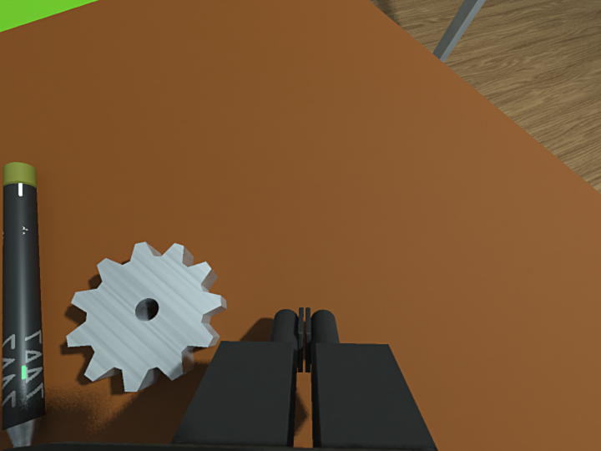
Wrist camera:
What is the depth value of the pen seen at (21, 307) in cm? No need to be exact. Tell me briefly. About 9 centimeters from the camera.
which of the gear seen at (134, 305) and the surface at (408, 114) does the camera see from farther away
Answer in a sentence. The surface at (408, 114) is deeper.
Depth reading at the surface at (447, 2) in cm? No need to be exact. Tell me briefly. 165 centimeters, roughly.
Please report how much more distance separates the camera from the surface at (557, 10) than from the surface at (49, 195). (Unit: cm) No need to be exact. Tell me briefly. by 164 centimeters
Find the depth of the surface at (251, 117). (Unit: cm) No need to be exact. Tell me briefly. Roughly 14 centimeters from the viewpoint.
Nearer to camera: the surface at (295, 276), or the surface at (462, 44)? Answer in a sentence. The surface at (295, 276) is nearer the lens.
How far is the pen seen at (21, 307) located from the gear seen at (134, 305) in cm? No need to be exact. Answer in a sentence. I'd say 4 centimeters.
